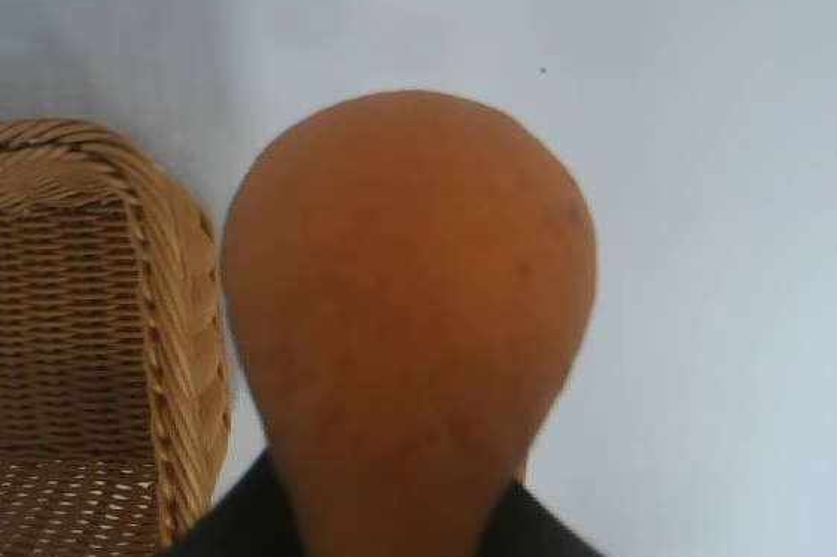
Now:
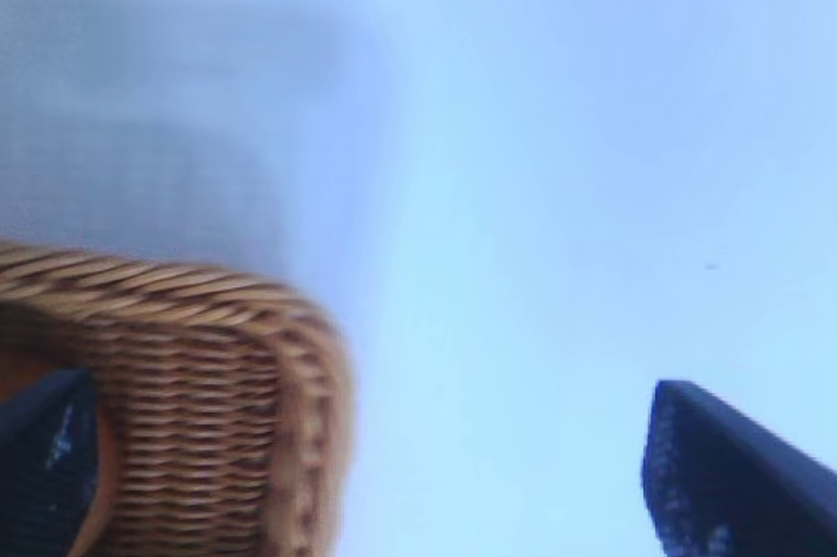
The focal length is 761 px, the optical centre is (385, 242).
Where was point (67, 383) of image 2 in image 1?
on the gripper
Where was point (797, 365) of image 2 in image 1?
[645, 135]
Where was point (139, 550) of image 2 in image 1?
[97, 392]
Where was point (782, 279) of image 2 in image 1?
[614, 54]
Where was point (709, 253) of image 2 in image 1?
[538, 45]
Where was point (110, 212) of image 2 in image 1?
hidden
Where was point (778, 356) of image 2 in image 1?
[623, 130]
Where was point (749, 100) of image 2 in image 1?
out of view
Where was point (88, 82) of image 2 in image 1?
out of view
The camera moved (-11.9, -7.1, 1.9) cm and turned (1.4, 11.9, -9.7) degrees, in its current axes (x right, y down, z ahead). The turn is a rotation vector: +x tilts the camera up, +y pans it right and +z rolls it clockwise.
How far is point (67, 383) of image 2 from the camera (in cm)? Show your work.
Match in image 1: it moves with the camera, so can't triangulate
Estimated depth: about 11.0 cm
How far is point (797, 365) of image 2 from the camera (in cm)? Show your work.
Match in image 1: (645, 135)
Lens distortion: too large to triangulate
Estimated depth: about 30.7 cm
